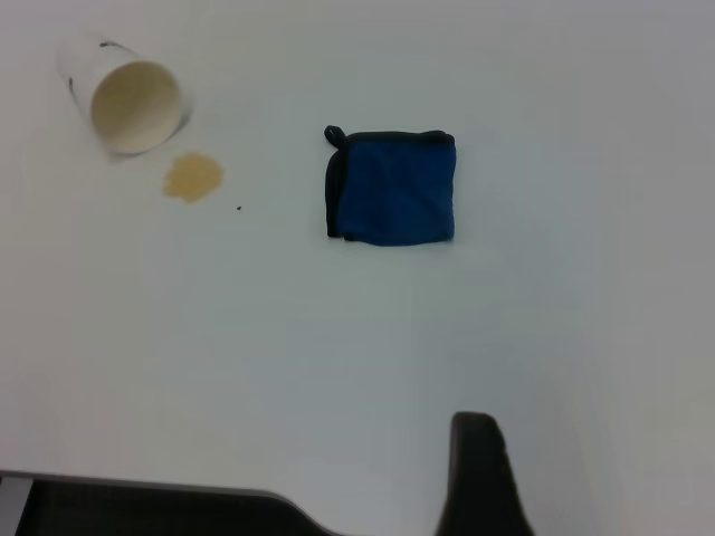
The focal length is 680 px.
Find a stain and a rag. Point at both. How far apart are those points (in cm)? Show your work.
Stain: pixel (192, 176), depth ≈ 60.9 cm
Rag: pixel (394, 185), depth ≈ 57.8 cm
Offset in the image plane ≈ 17.9 cm
Depth offset = 60.9 - 57.8 = 3.1 cm
Straight-line distance = √(offset in the image plane² + depth offset²) = √(17.9² + 3.1²) = 18.2 cm
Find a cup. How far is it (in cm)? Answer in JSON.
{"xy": [127, 101], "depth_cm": 61.4}
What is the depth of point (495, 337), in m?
0.52
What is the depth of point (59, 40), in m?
0.71
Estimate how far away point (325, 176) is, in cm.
60.2
